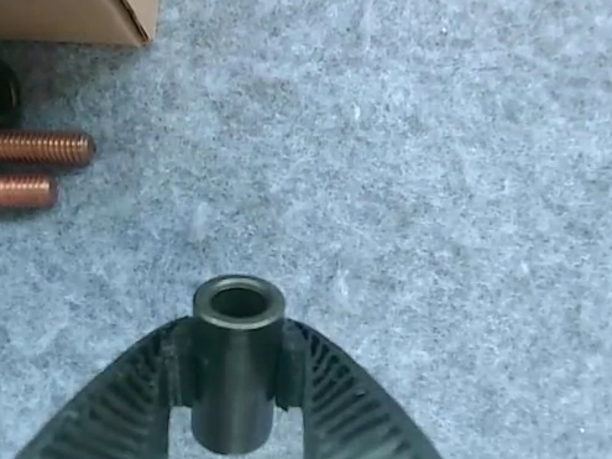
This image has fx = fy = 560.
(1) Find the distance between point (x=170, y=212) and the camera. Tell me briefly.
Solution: The distance between the lens and point (x=170, y=212) is 16.2 centimeters.
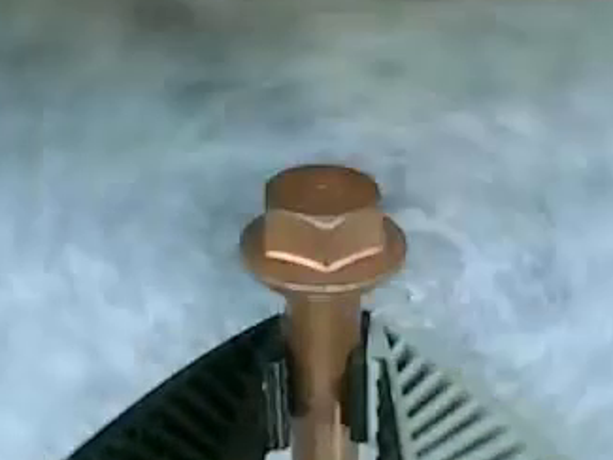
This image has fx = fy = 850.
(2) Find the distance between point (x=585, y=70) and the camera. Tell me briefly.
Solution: The distance between the lens and point (x=585, y=70) is 10.2 centimeters.
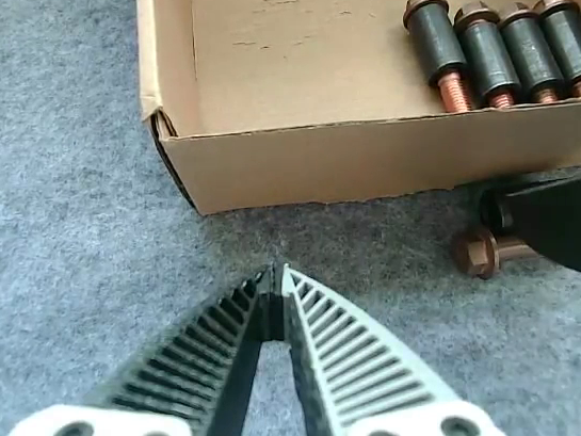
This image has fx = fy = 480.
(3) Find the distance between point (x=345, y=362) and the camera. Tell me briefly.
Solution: The distance between the lens and point (x=345, y=362) is 9.0 centimeters.
